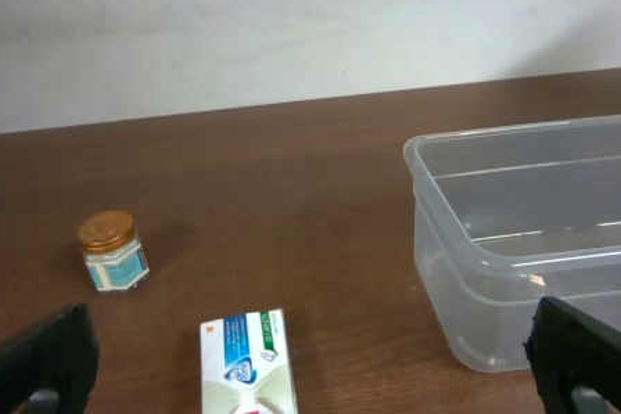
**Nudging the jar so it sits nearer the image's vertical centre line means moving it which way, right or left?**
right

**Would you disagree or agree that, from the camera's view, the jar is not on the gripper's left?**
disagree

**Facing the lens head-on, would the container at (591, 212) be off to your right or left?**
left

